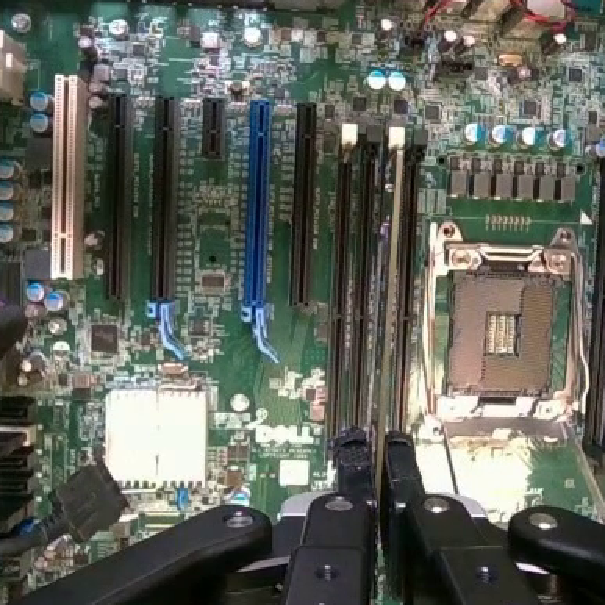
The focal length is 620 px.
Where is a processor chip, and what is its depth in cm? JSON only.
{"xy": [504, 315], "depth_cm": 28.8}
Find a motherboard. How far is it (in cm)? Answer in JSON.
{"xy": [285, 229], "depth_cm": 27.9}
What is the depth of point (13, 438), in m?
0.262
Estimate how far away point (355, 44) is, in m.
0.277
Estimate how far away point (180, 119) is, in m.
0.272
